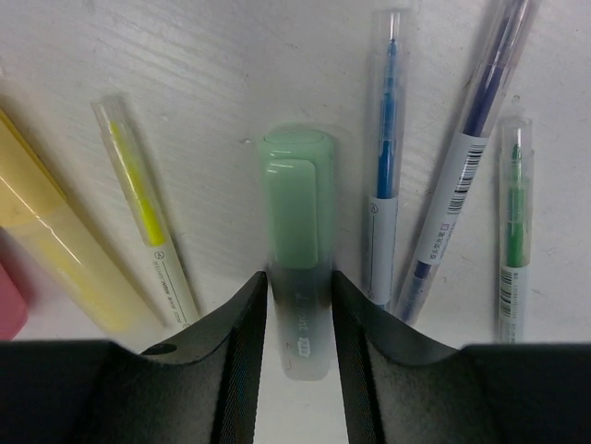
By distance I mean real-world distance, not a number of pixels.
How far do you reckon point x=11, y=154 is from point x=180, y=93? About 5.7 cm.
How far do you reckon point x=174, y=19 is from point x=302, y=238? About 7.3 cm.
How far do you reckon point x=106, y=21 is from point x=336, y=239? About 9.9 cm.
